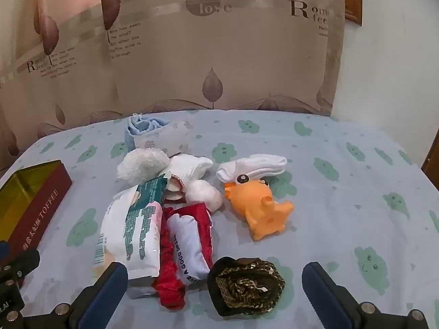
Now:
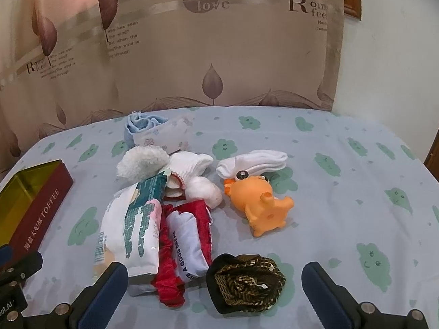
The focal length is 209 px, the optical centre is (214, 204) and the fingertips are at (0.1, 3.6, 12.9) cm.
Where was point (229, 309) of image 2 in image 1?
[230, 312]
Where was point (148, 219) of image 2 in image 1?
[149, 221]
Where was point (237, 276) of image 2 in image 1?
[238, 279]
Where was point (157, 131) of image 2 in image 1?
[158, 134]
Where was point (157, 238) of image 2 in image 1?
[158, 240]
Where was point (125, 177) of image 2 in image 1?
[125, 179]
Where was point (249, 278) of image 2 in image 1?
[250, 281]
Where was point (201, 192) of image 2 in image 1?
[202, 195]
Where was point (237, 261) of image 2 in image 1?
[238, 264]
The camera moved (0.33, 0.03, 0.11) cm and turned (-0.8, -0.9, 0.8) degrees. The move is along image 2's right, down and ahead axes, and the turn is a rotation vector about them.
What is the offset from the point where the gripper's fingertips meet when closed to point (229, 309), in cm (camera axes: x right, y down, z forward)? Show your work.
In image 1: (230, 312)
Lens distortion: too large to triangulate
Estimated depth ~ 14.9 cm
Right of the camera ~ 1.2 cm
Down from the camera ~ 8.3 cm
From the fingertips = (right, down, depth) - fingertips = (1.2, 8.3, 14.9) - (0.1, 3.6, 12.9) = (1.1, 4.7, 2.0) cm
Would closing now pinch that exact spot? no
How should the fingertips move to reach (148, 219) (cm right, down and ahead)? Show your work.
In image 1: (149, 221)
Lens distortion: small
Corrected for the turn = (149, 221) rotated by (0.8, 0.9, -0.8) degrees = (153, 219)
Parallax in x = 153 - 148 = 5 px, too small to triangulate
Estimated depth ~ 18.7 cm
Right of the camera ~ -6.1 cm
Down from the camera ~ 1.4 cm
From the fingertips = (right, down, depth) - fingertips = (-6.1, 1.4, 18.7) - (0.1, 3.6, 12.9) = (-6.2, -2.2, 5.8) cm
Would closing now pinch that exact spot? no
